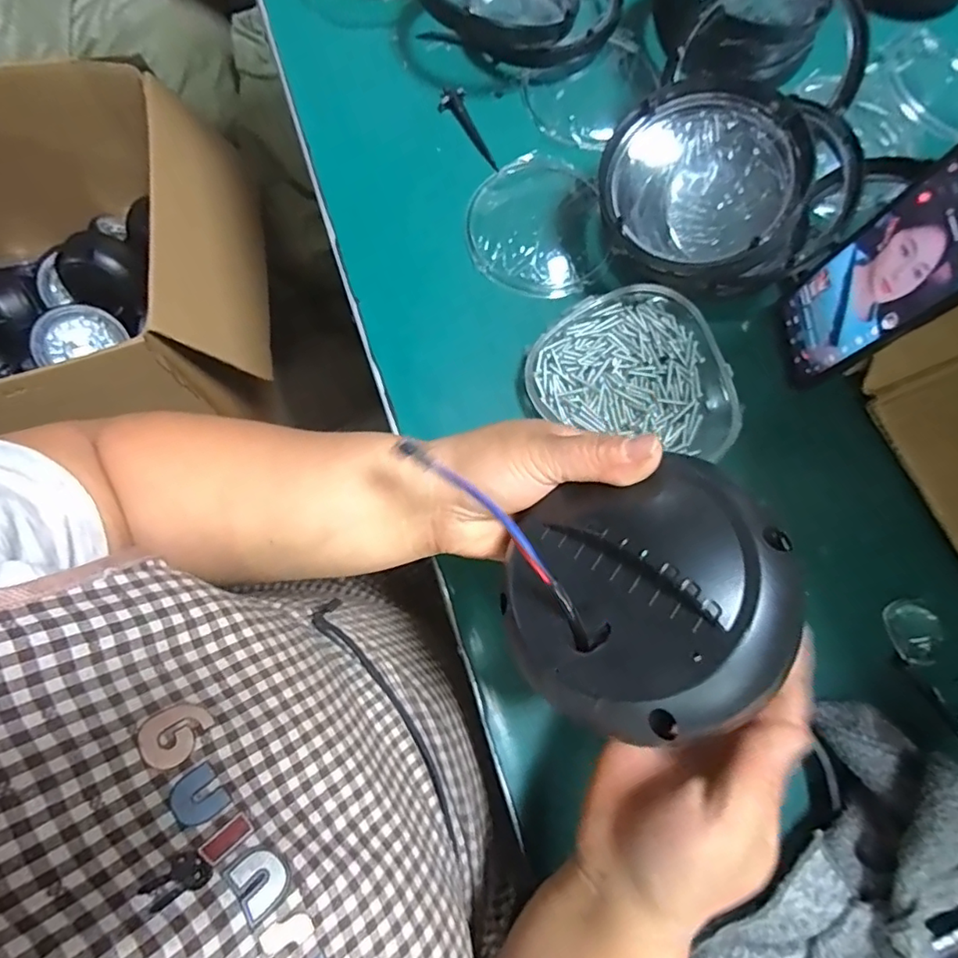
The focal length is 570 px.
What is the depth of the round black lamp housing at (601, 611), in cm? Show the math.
Endpoints: (401, 448), (784, 680)
Real size ≈ 19.4 cm
Size in pixels = √((784 − 401)² + (680 − 448)²) = 448 px
Depth = focal length × real size ÷ size in pixels = 570 × 19.4 ÷ 448 = 24.7 cm
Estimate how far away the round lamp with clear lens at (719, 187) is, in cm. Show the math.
Endpoints: (597, 183), (811, 183)
Real size ≈ 15.7 cm
Size in pixels = 811 − 597 = 214 px
Depth = focal length × real size ÷ size in pixels = 570 × 15.7 ÷ 214 = 41.8 cm
